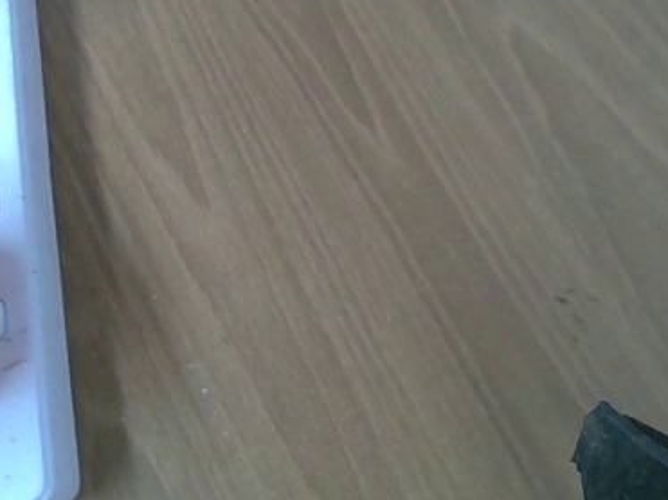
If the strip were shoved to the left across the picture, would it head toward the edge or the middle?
the edge

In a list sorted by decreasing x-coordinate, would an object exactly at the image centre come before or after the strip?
before

